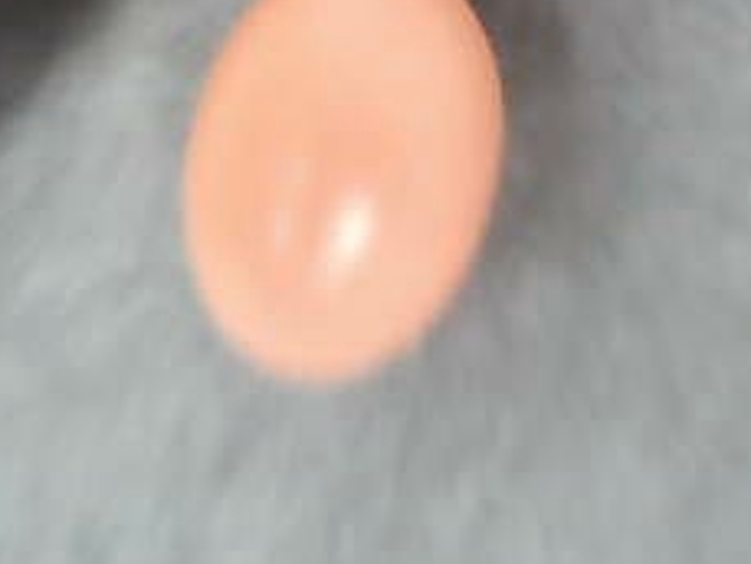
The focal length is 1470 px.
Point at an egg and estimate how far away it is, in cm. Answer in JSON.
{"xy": [345, 142], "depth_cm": 19.2}
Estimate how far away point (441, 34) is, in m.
0.197
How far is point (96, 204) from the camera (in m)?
0.230
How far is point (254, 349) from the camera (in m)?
0.200
